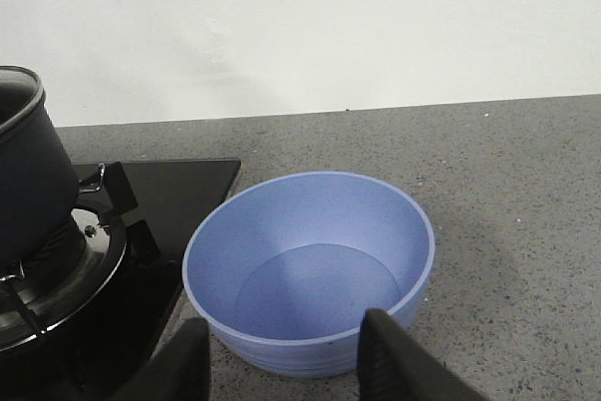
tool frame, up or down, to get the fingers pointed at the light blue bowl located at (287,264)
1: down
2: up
1: down
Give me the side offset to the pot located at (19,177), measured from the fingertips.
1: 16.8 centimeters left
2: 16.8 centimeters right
1: 16.8 centimeters left
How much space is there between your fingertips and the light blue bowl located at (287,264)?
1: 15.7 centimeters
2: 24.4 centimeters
2: 24.4 centimeters
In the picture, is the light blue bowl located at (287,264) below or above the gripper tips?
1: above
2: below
1: above
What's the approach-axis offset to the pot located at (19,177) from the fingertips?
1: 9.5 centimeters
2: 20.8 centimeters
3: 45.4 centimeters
2: 20.8 centimeters
